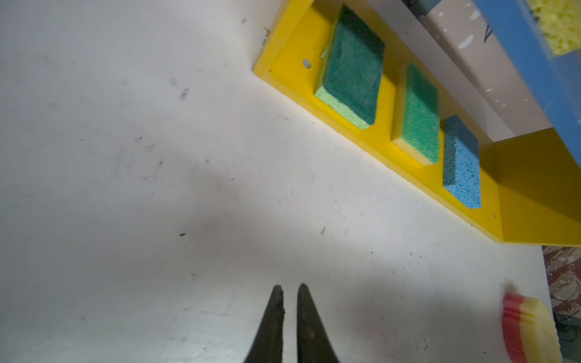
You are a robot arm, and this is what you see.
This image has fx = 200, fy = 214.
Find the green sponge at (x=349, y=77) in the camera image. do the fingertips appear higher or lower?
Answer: lower
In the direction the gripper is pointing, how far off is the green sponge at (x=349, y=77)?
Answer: around 162 mm
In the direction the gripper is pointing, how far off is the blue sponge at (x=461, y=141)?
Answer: around 243 mm
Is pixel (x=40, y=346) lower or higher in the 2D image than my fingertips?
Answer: lower
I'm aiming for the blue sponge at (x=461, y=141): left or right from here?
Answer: right
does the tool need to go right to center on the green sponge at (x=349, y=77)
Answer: yep
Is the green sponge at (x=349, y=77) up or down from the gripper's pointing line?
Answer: up
